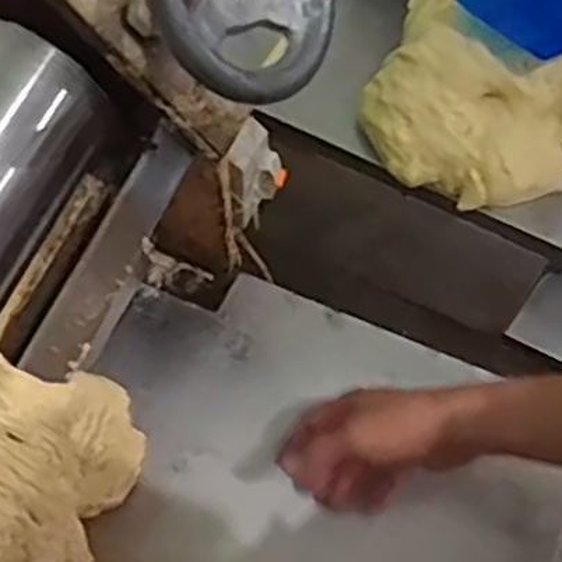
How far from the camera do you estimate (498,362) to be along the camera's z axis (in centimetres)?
99.2

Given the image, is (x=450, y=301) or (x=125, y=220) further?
(x=450, y=301)

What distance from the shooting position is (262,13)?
470 mm

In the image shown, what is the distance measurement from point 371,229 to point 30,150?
0.509 metres

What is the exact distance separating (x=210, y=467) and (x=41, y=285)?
0.247m

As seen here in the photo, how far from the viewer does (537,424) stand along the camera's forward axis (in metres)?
0.573

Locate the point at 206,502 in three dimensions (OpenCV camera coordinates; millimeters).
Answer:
(-64, 190, 742)

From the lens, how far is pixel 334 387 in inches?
30.61

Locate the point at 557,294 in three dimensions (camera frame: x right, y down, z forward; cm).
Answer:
(33.6, 1.6, 102.7)

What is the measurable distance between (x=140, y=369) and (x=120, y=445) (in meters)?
0.076

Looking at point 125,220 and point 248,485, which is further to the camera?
point 248,485

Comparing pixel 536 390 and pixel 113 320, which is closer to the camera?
pixel 536 390

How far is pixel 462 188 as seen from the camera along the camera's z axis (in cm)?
74.6

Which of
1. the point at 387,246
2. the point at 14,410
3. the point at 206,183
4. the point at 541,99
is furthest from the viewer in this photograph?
the point at 387,246

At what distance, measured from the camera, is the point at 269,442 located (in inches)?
30.51

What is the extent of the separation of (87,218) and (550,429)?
35.2cm

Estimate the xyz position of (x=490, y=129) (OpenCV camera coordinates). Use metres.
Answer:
(0.179, -0.130, 0.729)

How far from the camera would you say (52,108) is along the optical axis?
0.523m

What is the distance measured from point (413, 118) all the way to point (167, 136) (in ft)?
0.880

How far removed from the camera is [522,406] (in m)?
0.574

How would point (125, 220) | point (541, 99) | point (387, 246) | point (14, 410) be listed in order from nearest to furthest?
point (14, 410), point (125, 220), point (541, 99), point (387, 246)

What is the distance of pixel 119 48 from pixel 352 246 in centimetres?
50.3

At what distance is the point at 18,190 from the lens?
1.674 feet
